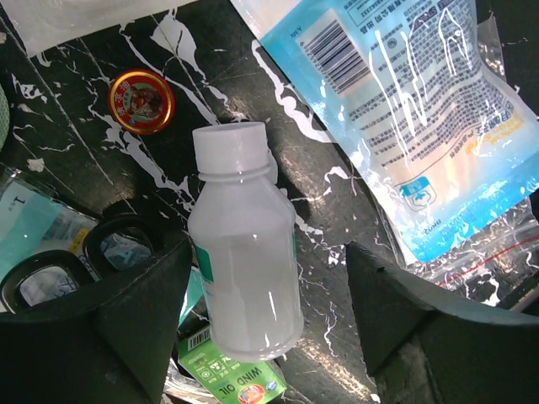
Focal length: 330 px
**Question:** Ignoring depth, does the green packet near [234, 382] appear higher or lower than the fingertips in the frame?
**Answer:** Lower.

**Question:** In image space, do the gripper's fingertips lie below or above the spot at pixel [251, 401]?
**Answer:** Above.

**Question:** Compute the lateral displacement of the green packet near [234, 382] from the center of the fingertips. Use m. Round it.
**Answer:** Left by 0.02 metres.

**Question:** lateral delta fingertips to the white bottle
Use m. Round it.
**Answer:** Left by 0.01 metres.

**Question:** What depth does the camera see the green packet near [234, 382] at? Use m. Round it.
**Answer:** 0.18 metres.

